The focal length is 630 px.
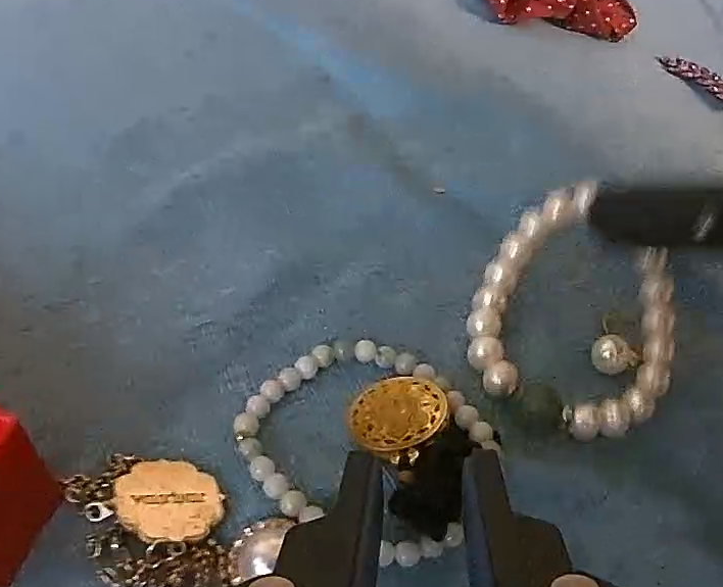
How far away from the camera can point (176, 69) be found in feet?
0.796

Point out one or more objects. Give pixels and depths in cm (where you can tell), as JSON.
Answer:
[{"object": "purple clip", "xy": [713, 85], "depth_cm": 29.7}, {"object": "blue blanket", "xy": [124, 116], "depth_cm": 21.9}, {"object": "gold round medallion", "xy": [399, 414], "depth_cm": 14.5}, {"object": "large white pearl bracelet", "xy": [491, 310]}, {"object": "flat gold pendant", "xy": [170, 501], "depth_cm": 12.8}, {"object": "pale bead bracelet", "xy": [267, 443]}]

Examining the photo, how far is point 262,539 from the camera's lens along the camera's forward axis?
12.5cm

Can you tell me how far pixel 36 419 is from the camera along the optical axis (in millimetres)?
141

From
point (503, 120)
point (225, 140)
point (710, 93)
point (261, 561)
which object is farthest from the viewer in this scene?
point (710, 93)

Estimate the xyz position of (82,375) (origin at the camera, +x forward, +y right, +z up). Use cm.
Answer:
(15.0, -7.3, -2.1)

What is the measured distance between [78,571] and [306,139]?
0.525ft

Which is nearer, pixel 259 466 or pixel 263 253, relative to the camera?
pixel 259 466

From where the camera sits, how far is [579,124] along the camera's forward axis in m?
0.253

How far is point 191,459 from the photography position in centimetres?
14.0

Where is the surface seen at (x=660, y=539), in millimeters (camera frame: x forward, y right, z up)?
(136, 74, -62)

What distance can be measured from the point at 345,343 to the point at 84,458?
74 mm

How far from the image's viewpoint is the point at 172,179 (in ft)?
0.655

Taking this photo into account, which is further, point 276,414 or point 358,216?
point 358,216

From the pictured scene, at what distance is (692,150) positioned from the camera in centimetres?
25.6

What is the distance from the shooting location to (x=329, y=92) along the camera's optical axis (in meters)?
0.242

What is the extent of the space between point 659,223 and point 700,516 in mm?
81

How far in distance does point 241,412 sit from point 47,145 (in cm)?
13.2
